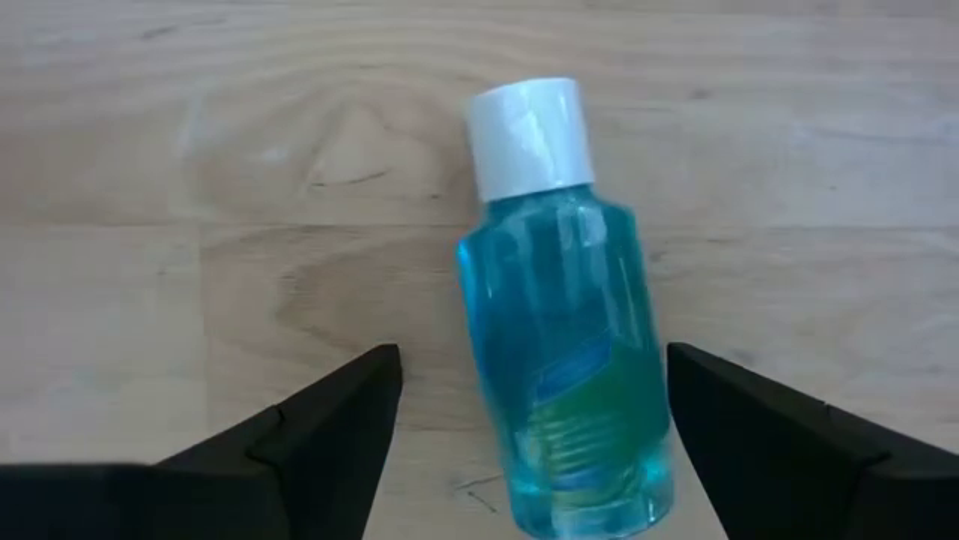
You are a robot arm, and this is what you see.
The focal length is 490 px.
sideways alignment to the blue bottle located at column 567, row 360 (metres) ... right by 0.006
